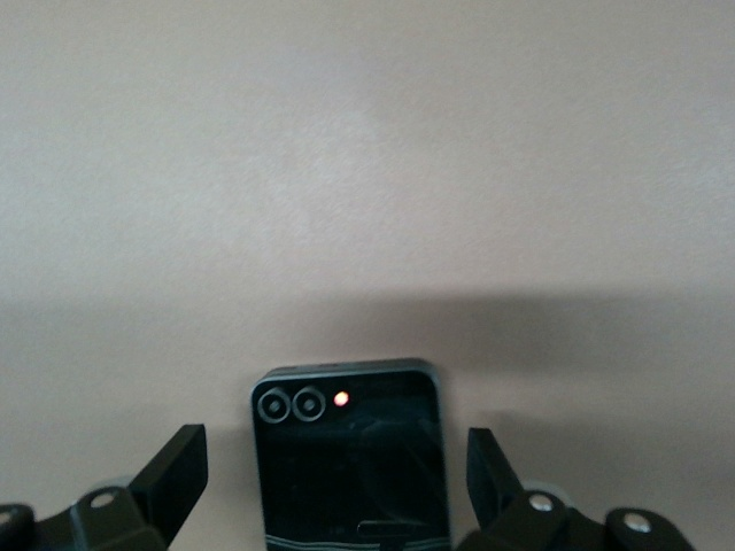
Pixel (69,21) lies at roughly 0.183 m from the camera.
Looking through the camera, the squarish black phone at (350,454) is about 0.168 m away.
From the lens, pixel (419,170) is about 0.173 m away.
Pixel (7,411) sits 0.196 m from the camera.
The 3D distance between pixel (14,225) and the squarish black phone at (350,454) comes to 0.174 m.
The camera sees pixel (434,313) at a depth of 0.175 m.
